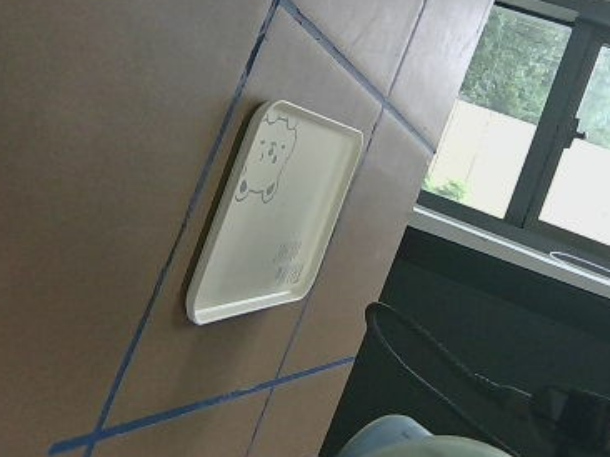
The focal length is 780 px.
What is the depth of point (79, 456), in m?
0.618
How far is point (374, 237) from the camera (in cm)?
123.1
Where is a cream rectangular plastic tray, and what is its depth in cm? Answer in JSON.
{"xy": [299, 155], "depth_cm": 83.1}
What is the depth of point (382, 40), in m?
0.960
